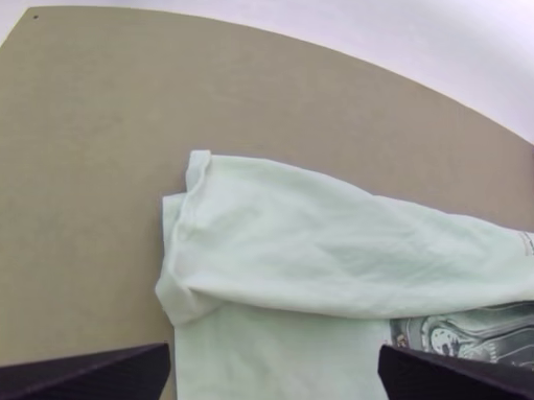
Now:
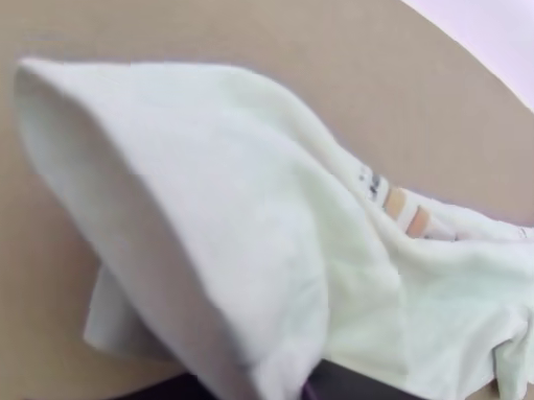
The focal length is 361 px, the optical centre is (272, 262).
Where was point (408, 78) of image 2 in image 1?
[277, 93]
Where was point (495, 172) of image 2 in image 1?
[407, 164]
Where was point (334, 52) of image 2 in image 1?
[197, 85]
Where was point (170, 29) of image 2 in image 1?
[76, 91]
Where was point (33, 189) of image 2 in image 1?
out of view
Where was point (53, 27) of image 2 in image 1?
[14, 97]
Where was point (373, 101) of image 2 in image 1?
[229, 113]
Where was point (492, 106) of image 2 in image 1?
[409, 108]
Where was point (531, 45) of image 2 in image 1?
[451, 44]
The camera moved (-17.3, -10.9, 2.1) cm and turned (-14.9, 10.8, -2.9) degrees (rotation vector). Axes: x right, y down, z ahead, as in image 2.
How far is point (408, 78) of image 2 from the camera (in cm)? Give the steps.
In image 1: (277, 93)
Lens distortion: too large to triangulate
Estimated depth ≈ 28.7 cm
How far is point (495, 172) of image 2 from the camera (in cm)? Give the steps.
In image 1: (407, 164)
Lens distortion: too large to triangulate
Estimated depth ≈ 36.7 cm
